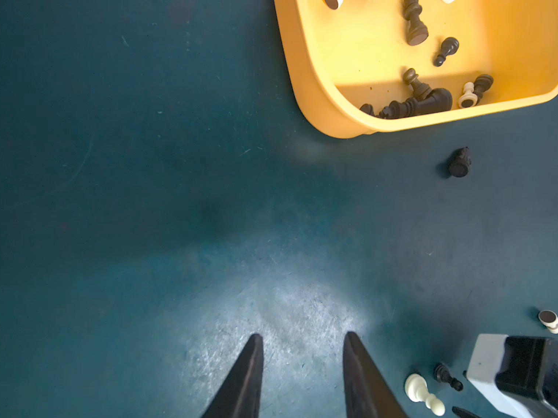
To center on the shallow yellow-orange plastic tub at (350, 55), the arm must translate right.
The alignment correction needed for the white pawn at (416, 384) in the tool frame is 0.103 metres right and 0.141 metres down.
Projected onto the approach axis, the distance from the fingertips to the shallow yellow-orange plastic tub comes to 0.178 metres.
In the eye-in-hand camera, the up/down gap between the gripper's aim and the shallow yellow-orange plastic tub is 0.106 metres up.
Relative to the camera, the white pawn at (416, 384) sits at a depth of 0.222 metres.
